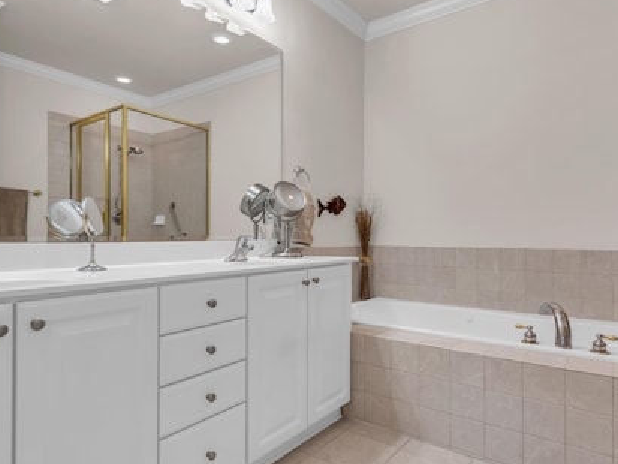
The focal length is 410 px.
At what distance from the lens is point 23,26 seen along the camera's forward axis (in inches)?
54.1

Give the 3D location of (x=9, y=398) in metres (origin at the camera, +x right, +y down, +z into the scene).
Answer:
(-0.64, 0.36, 0.88)

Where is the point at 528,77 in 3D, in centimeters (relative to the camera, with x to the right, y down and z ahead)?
(129, -91, 242)

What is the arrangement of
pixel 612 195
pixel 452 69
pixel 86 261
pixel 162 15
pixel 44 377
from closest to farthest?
1. pixel 44 377
2. pixel 86 261
3. pixel 162 15
4. pixel 612 195
5. pixel 452 69

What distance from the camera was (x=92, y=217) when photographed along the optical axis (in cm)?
143

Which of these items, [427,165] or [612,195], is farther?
[427,165]

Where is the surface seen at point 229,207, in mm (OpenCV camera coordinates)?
(-400, -122, 2084)

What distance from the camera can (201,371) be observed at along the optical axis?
1.29m

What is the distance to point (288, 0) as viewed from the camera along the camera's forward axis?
2.43 m

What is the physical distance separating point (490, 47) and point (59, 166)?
246 centimetres

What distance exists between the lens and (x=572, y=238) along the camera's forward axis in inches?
90.0

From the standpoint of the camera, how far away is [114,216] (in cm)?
160

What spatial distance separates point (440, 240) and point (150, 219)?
1.83 m

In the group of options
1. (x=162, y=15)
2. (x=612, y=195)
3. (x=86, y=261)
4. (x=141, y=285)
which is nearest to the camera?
(x=141, y=285)

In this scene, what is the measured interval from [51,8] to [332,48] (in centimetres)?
174

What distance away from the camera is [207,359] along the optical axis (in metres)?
1.31

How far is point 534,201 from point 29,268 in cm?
249

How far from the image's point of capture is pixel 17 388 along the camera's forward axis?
0.89 metres

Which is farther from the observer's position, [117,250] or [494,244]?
[494,244]

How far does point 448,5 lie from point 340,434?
8.69 feet

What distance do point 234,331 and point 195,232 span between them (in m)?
0.68

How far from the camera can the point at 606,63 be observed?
2.20m

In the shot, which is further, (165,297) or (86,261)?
(86,261)
